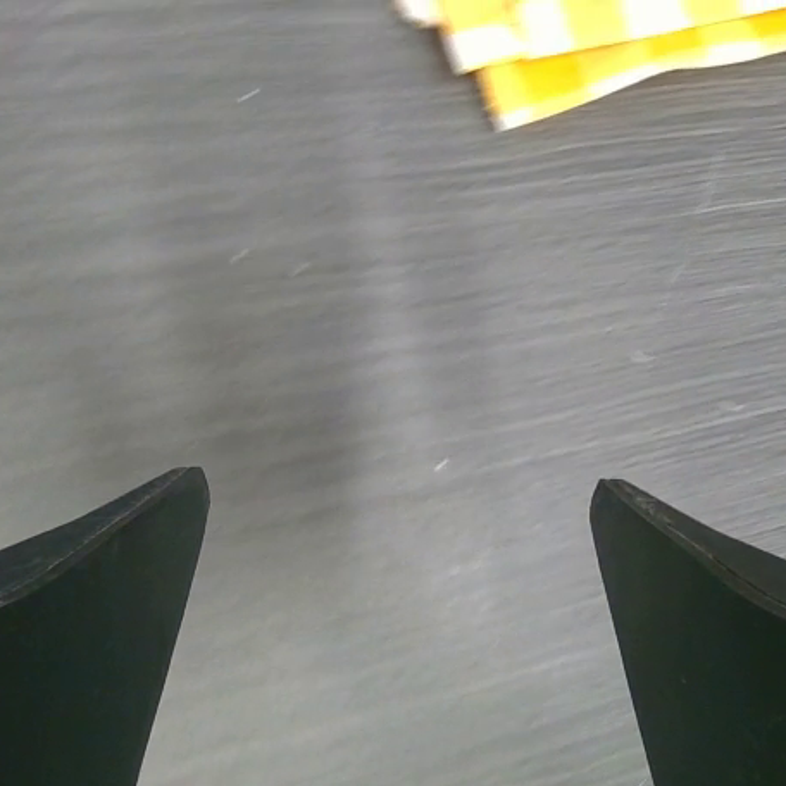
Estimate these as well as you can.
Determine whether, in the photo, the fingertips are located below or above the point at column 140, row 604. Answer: The fingertips appear above the point at column 140, row 604 in the photo.
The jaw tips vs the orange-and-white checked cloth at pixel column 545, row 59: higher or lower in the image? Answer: The jaw tips are lower in the image.
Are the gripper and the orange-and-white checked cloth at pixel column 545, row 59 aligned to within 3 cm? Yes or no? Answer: no
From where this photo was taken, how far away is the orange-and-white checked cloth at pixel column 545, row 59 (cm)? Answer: The distance between the camera and the orange-and-white checked cloth at pixel column 545, row 59 comes out to 25.3 cm.
